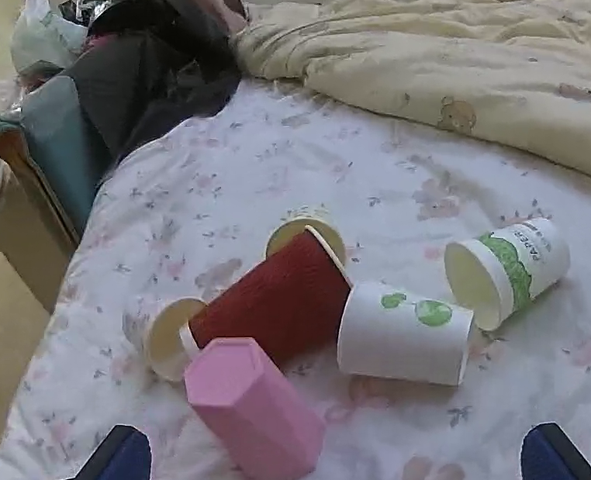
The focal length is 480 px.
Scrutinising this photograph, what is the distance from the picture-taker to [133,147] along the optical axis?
0.811 meters

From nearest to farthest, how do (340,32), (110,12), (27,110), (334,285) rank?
(334,285), (27,110), (340,32), (110,12)

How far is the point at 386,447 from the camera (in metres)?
0.284

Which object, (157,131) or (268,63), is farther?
(268,63)

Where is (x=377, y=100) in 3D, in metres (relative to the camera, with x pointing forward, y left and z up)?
(0.665, -0.114, 0.203)

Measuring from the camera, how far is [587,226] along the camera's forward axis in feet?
1.211

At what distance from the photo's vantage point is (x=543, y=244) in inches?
12.49

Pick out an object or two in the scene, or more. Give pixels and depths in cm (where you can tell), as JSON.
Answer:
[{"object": "red ribbed cup", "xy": [276, 309], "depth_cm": 33.8}, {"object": "green band", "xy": [511, 267]}]

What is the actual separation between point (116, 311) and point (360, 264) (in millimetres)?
260

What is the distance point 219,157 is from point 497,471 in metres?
0.579

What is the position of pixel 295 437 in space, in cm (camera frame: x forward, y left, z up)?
(27.4, 0.1, -12.0)

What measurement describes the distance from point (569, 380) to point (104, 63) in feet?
2.967

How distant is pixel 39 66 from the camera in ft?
3.148

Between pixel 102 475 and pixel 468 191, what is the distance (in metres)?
0.459

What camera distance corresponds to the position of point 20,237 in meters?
0.932

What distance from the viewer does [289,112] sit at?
2.604ft

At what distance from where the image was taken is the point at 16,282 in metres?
1.715

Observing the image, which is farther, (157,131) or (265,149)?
(157,131)
